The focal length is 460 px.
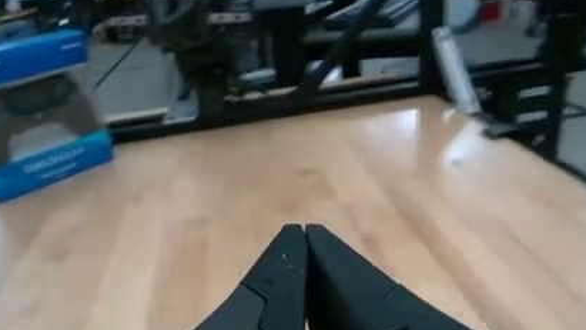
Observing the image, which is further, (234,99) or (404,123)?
(234,99)

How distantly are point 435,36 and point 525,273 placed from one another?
0.48 meters

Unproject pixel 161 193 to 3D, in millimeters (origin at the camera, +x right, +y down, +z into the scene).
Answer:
(-160, 35, 552)

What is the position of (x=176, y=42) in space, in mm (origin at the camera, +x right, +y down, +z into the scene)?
(-136, -142, 531)

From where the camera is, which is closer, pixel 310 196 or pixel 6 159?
pixel 310 196

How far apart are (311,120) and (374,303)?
2.216 ft

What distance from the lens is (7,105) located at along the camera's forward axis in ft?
1.84

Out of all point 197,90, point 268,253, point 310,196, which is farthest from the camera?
point 197,90

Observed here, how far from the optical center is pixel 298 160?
0.60 metres

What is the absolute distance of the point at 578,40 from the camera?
78.6 cm

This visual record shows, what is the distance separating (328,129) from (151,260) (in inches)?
14.00

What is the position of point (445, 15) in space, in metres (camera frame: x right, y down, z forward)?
(0.238, -0.235, 0.744)

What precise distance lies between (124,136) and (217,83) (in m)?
0.17

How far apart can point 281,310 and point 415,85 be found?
2.522 feet

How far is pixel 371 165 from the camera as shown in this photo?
0.56 meters

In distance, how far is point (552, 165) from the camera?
51.6 cm

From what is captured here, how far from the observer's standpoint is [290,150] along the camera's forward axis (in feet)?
2.08

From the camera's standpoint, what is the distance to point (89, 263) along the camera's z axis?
0.43 m

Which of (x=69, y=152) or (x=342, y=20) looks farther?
(x=342, y=20)

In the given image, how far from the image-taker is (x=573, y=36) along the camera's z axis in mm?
784

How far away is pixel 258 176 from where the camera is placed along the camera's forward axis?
566 millimetres

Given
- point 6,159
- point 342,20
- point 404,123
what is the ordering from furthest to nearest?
point 342,20
point 404,123
point 6,159

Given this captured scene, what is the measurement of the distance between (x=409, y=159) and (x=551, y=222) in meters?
0.18
